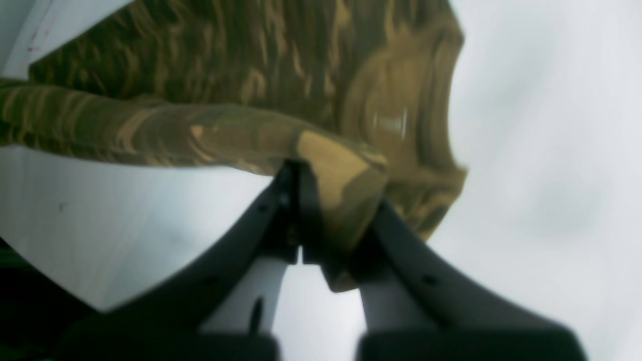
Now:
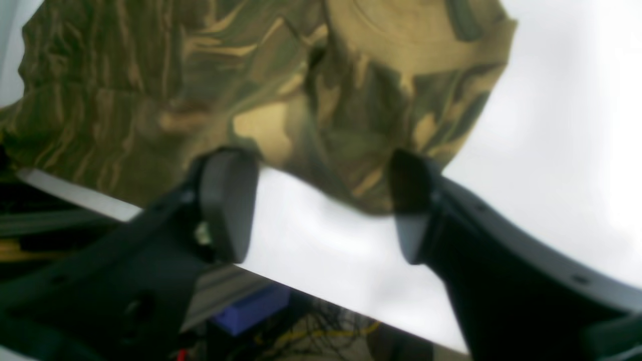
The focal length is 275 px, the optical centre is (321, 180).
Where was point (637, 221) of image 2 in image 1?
out of view
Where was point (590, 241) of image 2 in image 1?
out of view
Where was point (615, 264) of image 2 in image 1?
out of view
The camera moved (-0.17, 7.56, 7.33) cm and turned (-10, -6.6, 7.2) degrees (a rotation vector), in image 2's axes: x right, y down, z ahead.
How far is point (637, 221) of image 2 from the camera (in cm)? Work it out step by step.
Same point in image 1: out of view, so can't triangulate
Depth ≈ 12.5 cm
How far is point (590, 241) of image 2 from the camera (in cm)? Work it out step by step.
Same point in image 1: out of view, so can't triangulate
Depth ≈ 13.4 cm
